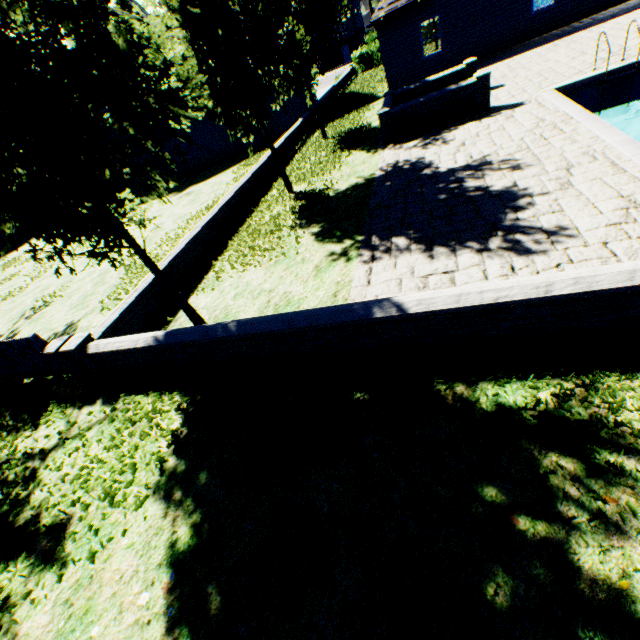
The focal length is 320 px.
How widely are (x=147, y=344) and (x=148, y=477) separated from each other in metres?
2.18

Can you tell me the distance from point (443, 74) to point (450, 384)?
46.0ft

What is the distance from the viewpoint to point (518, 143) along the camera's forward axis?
7.95 m

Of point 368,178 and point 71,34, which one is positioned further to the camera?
point 368,178

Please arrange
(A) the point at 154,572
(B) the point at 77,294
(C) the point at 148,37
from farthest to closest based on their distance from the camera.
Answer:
(B) the point at 77,294, (C) the point at 148,37, (A) the point at 154,572

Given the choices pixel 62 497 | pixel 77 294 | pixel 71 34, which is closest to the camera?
pixel 71 34

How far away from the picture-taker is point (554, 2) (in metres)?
15.1

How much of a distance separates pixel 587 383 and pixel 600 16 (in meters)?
20.8

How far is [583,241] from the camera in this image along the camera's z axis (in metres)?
4.74

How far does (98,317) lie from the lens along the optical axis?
31.1 feet

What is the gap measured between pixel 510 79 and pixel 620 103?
171 inches

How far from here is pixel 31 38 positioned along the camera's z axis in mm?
3303

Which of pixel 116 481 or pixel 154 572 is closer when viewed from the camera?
pixel 154 572

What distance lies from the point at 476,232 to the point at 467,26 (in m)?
17.4

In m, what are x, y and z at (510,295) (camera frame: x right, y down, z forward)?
(2.05, -0.26, 3.44)

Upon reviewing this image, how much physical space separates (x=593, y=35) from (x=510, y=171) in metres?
11.8

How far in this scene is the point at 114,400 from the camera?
6070 mm

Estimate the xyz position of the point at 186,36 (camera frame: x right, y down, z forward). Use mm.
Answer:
(-3517, -7468, 8430)

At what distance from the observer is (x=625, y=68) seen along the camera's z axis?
9.16 meters

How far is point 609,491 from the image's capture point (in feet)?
8.59

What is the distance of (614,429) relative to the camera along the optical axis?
2914mm

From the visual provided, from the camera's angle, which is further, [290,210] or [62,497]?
[290,210]

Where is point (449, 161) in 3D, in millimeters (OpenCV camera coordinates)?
(3500, -4284, 8648)
